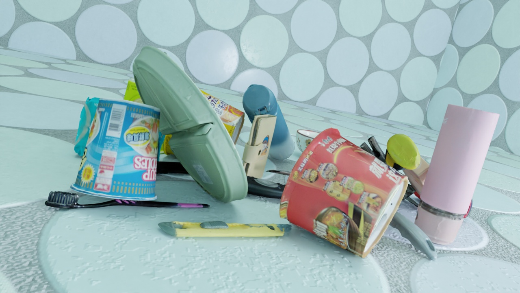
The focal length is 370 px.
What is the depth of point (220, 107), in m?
0.624
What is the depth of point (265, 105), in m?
0.714
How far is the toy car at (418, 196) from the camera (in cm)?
71.3
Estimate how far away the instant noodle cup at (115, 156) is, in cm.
44.4
